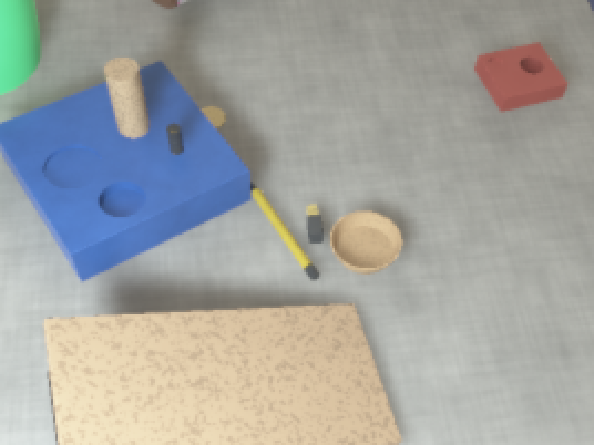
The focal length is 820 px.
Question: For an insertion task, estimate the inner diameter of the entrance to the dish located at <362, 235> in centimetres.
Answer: approximately 5.4 cm

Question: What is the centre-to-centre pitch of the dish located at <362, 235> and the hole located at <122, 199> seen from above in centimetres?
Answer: approximately 18.5 cm

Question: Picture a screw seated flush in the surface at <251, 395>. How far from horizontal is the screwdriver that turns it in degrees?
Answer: approximately 72 deg

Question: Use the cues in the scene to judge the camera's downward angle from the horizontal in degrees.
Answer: approximately 53 deg

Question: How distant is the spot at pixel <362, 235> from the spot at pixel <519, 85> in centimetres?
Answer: approximately 22.0 cm

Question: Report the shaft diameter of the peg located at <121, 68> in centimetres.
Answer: approximately 2.5 cm

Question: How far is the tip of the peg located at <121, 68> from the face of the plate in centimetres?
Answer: approximately 6.1 cm

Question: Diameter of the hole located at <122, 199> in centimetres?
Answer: approximately 3.4 cm

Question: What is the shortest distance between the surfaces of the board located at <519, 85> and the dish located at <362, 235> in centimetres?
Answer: approximately 17.7 cm

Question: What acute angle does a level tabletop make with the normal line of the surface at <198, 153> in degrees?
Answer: approximately 90 deg

